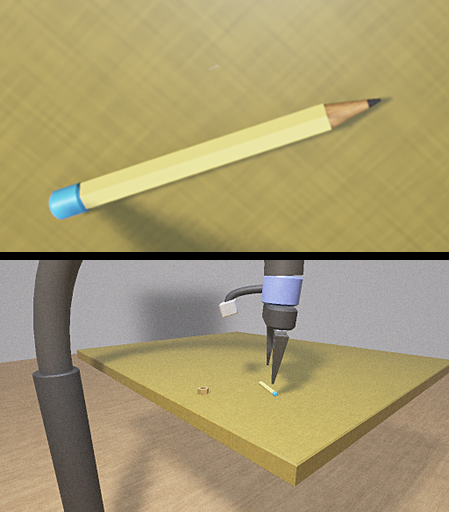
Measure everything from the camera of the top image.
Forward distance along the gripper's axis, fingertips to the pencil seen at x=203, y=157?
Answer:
24 millimetres
